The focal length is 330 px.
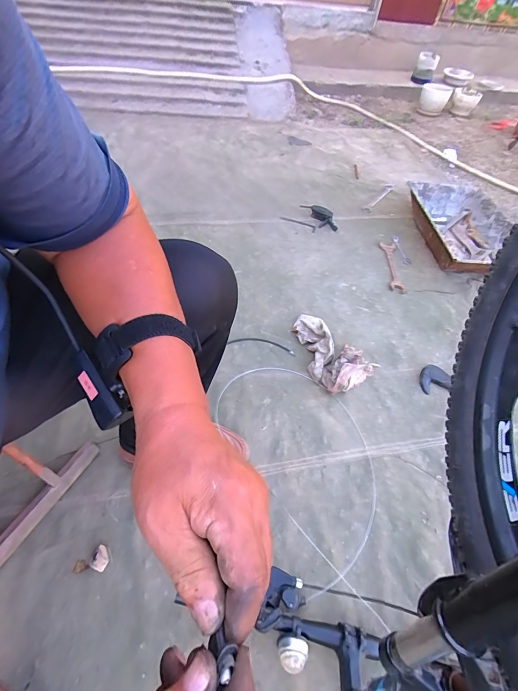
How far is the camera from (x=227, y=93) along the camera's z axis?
5.972 feet

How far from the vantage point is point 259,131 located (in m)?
1.736

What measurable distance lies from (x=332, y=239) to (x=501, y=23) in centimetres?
142.7

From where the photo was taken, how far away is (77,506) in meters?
0.643

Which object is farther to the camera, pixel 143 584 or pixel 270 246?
pixel 270 246

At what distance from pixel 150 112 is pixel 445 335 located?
1.672 meters

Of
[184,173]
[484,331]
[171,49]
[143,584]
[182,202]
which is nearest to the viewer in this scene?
[484,331]

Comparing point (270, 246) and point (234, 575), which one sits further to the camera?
point (270, 246)

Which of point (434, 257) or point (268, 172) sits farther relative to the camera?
point (268, 172)

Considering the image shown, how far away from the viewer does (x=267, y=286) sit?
40.13 inches

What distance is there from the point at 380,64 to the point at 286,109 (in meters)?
0.784

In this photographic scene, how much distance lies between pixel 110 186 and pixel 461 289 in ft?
3.609

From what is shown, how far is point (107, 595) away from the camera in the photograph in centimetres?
55.5

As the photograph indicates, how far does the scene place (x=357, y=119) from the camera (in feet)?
6.415

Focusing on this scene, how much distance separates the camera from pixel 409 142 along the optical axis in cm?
166.1

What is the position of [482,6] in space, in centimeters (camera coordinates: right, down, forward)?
(105.7, -160.3, 158.5)

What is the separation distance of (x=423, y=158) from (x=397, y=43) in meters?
1.104

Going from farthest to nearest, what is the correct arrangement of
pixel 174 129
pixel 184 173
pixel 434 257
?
pixel 174 129 > pixel 184 173 > pixel 434 257

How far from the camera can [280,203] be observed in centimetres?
131.0

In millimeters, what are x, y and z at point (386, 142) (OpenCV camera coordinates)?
(630, -1003, 1652)

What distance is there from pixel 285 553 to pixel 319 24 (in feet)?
9.226

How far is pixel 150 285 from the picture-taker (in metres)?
0.281

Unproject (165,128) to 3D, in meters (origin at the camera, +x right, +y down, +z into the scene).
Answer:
(-0.443, -1.024, 1.581)
